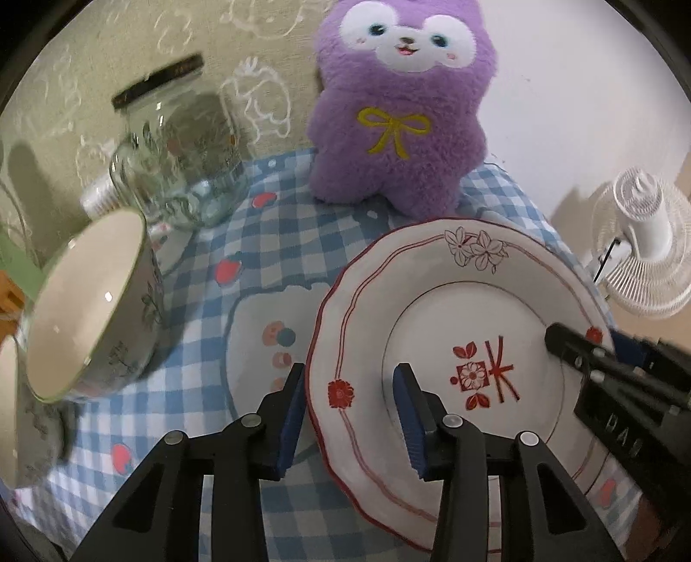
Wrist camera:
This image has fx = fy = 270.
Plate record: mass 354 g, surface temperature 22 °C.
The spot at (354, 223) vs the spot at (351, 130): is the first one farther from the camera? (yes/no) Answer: yes
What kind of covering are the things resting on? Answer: A blue and white checked cloth
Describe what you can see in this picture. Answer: A black gripper is holding or reaching around a white plate with red floral decoration, on a surface covered with blue and white checked cloth. A purple plush toy with a yellow bow stands behind the plate, and a clear glass jar and cream-coloured bowls are on the left. A white fan is visible on the right.
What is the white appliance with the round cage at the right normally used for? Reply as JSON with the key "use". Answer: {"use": "blowing air to cool people or a room"}
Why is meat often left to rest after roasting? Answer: Resting lets the juices settle back through the meat, so less runs out when it is cut.
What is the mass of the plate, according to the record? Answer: The plate's mass is 354 g.
